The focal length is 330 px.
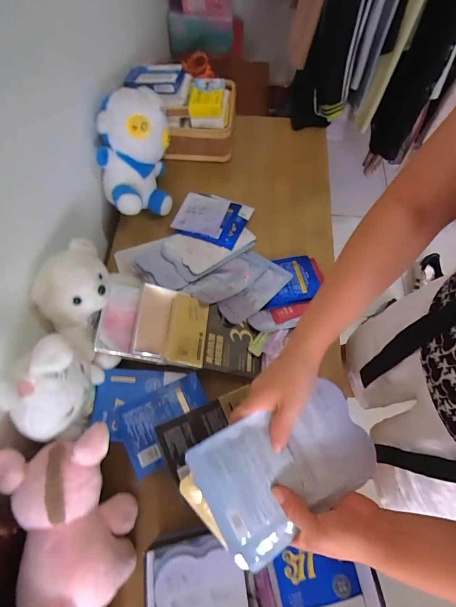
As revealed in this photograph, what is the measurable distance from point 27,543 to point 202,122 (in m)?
0.863

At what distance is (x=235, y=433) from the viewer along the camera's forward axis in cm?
37.8

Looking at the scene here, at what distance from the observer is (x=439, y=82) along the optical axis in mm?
864

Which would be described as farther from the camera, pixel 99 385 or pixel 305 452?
pixel 99 385

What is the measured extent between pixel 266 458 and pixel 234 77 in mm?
1449

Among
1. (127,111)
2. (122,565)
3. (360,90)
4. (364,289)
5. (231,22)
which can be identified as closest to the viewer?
(364,289)

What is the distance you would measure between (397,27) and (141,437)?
3.476 feet

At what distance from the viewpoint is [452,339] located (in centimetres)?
37.2

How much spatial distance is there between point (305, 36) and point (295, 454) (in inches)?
38.85

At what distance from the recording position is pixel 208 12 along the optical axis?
1295 mm

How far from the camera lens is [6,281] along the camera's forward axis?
107.7 centimetres

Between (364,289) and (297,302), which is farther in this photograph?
(297,302)

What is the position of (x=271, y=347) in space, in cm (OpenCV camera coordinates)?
(8.4, 8.4, 64.4)

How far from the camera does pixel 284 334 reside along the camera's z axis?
2.163 feet

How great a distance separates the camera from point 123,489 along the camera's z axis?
1.817 ft

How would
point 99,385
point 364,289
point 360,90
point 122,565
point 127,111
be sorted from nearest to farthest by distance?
point 364,289
point 122,565
point 99,385
point 127,111
point 360,90

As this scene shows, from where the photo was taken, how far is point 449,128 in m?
0.301

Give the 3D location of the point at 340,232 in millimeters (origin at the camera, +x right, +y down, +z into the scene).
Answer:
(510, -321, 1520)

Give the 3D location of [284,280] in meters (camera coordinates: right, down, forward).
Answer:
(0.121, -0.049, 0.710)

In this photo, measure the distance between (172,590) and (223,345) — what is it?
359 mm

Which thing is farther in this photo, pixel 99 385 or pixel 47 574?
pixel 99 385

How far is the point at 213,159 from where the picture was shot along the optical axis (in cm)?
87.3
